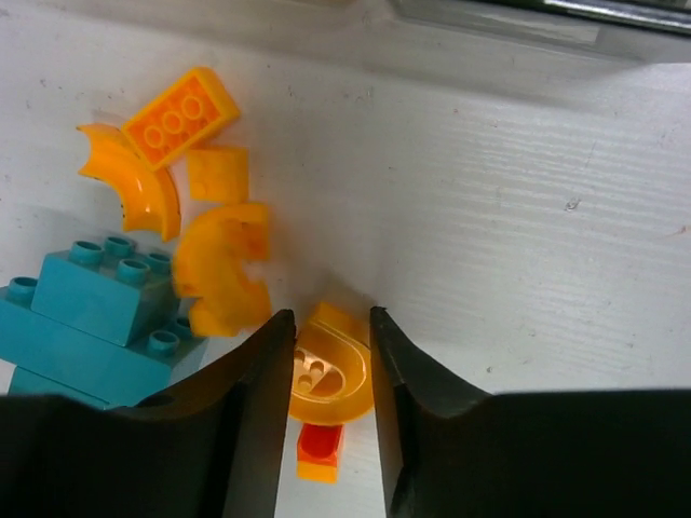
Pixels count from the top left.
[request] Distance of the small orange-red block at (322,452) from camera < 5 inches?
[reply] no
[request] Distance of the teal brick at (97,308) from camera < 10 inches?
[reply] yes
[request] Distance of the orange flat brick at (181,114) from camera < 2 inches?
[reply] no
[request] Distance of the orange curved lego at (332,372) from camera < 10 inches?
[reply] yes
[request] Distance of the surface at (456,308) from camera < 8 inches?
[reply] yes
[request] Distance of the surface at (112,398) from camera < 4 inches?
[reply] no
